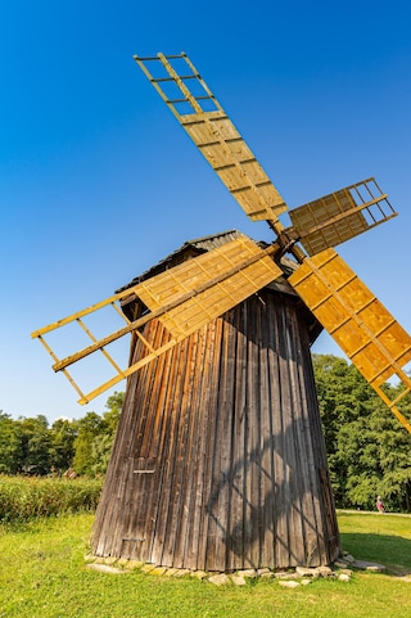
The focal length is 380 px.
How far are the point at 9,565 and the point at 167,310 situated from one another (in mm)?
6012

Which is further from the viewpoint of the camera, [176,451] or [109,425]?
[109,425]

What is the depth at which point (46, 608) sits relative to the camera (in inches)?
221

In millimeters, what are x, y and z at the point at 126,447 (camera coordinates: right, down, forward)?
(-1925, 3412, 9406)

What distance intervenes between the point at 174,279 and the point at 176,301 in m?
0.78

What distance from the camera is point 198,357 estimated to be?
30.2 feet

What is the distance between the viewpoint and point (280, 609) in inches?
228

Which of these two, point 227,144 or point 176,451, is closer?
point 176,451

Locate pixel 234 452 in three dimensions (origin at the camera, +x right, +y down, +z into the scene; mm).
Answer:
(632, 3114, 8155)

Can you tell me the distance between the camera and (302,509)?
323 inches

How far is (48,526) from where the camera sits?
42.5ft

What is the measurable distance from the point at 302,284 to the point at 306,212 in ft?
7.27

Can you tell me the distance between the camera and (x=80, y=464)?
54617 millimetres

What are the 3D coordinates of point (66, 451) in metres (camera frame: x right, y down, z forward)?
(-22.71, 23.41, 63.25)

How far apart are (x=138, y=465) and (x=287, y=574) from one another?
3896 millimetres

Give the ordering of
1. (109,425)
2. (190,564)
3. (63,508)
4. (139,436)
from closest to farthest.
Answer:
(190,564)
(139,436)
(63,508)
(109,425)

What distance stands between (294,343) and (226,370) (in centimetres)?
226

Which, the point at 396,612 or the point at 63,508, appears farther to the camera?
the point at 63,508

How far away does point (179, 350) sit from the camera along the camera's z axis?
954cm

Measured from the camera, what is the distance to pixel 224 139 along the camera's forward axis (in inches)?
426

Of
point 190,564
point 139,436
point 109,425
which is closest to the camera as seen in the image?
point 190,564

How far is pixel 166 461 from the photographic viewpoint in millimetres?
8464

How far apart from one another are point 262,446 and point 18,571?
5310 millimetres
